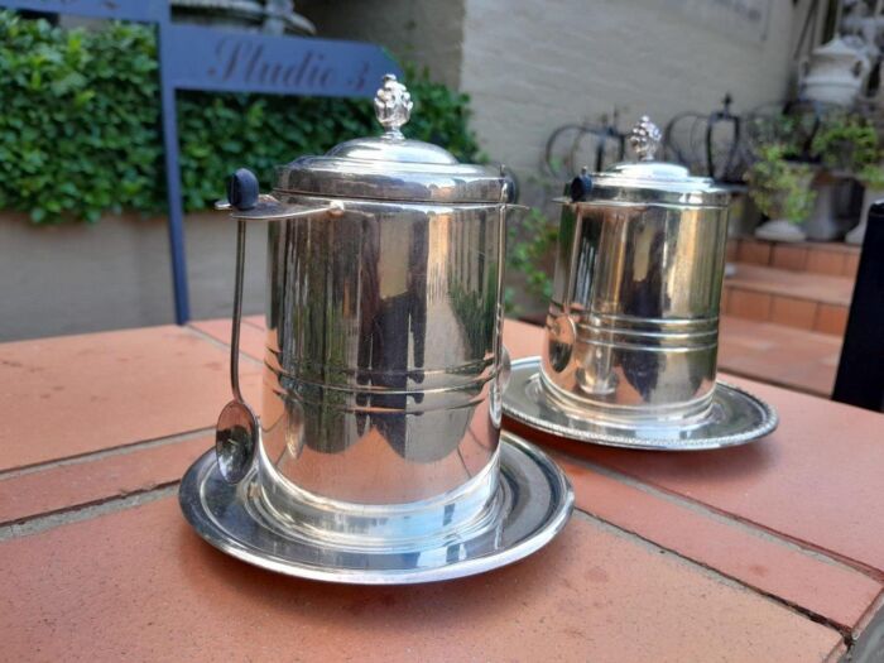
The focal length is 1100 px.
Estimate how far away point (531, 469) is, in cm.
54.5
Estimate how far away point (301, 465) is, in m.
0.472
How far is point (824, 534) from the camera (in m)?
0.523
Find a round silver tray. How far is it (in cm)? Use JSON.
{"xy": [436, 562], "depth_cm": 45.2}
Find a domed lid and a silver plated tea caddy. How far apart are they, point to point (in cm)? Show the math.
Domed lid: at (393, 164), depth ≈ 45.0 cm
Silver plated tea caddy: at (376, 375), depth ≈ 45.4 cm
Offset across the image ≈ 8.6 cm
Depth offset = 45.4 − 45.0 = 0.4 cm
Straight-line distance = √(offset across the image² + depth offset²) = √(8.6² + 0.4²) = 8.6 cm
